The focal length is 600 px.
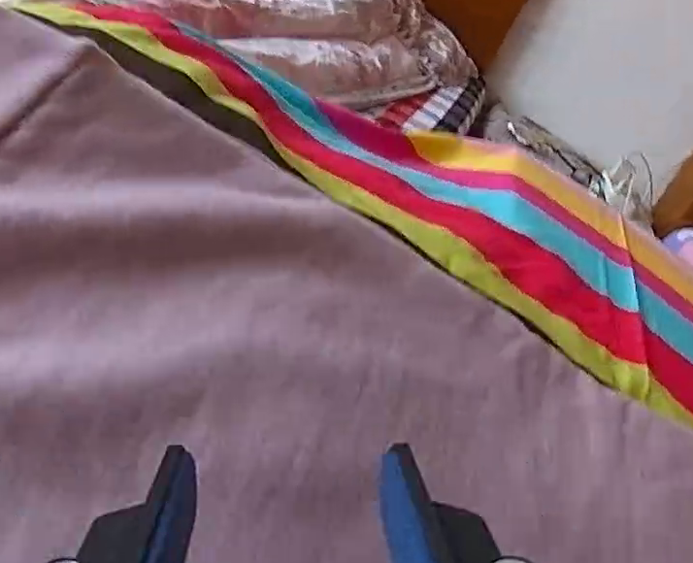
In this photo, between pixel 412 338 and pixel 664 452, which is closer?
pixel 412 338

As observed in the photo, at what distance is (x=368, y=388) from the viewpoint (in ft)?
0.62

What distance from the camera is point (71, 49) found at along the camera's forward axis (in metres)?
0.19

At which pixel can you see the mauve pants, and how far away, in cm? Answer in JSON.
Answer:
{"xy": [148, 300], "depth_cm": 16.6}

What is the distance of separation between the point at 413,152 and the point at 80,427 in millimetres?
398

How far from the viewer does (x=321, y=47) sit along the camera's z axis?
0.95m

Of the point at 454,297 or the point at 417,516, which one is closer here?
the point at 417,516

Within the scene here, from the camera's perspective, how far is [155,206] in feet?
0.60

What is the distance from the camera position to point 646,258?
48.4 centimetres

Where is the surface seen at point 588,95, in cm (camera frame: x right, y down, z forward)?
(66.3, -50.6, 148.2)

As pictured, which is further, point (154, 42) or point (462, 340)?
point (154, 42)

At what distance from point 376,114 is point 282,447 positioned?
90.6 centimetres

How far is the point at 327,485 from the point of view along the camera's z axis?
0.521 feet

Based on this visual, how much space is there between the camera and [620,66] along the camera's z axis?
1415 mm

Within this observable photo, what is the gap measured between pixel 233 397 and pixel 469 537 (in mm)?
93

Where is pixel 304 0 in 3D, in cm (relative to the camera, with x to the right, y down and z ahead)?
(-6.8, -51.5, 101.0)

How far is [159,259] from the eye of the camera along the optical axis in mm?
175

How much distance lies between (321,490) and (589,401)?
5.80 inches
